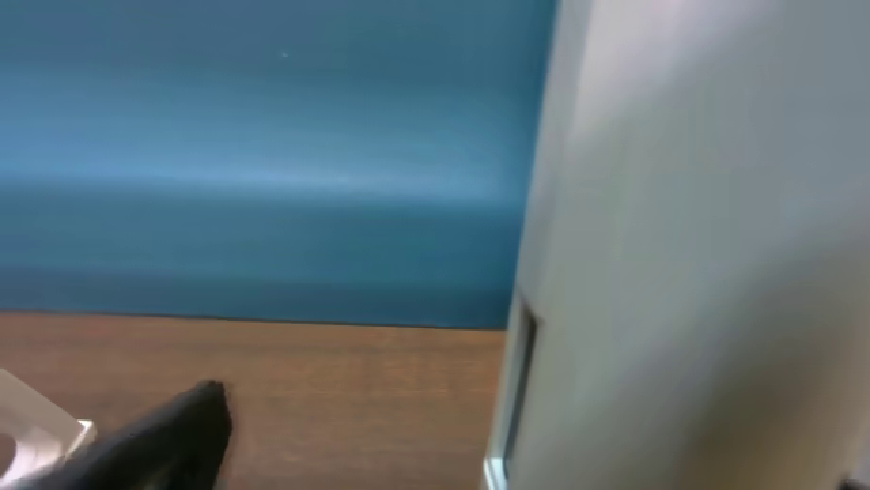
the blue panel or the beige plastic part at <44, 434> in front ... the beige plastic part
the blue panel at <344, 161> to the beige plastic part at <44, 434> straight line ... 0.258 metres
